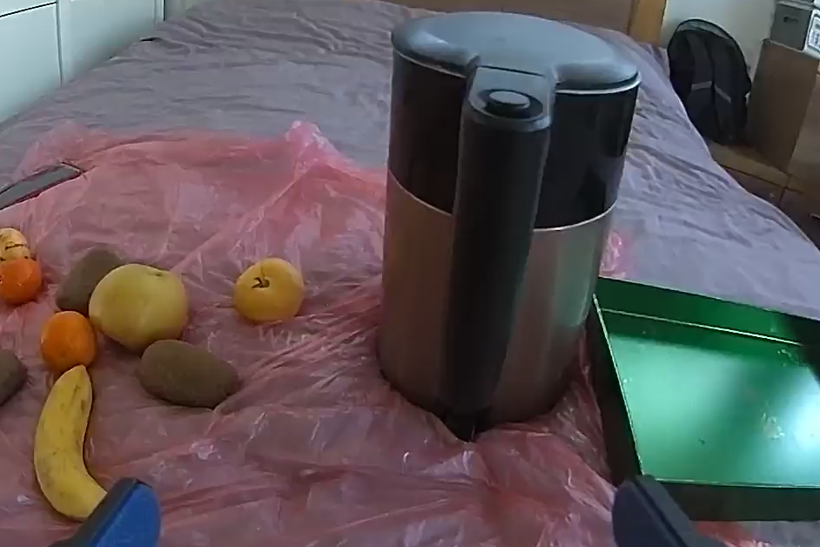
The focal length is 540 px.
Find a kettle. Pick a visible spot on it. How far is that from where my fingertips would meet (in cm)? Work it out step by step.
Where the fingertips would meet: pixel (390, 472), depth ~ 12.9 cm
Kettle: pixel (512, 115), depth ~ 16.3 cm
Ahead = object depth - fingertip depth = 16.3 - 12.9 = 3.4 cm
Right of the fingertips ~ 4.0 cm
Down from the fingertips ~ -10.5 cm
Total distance = sqrt(ahead**2 + right**2 + down**2) = sqrt(3.4**2 + 4.0**2 + (-10.5)**2) = 11.7 cm
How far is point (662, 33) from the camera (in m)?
1.49
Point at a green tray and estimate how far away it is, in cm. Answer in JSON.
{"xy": [753, 409], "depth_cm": 35.0}
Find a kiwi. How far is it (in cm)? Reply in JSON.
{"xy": [183, 374], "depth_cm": 32.8}
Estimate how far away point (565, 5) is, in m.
1.49
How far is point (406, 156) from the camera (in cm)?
26.4
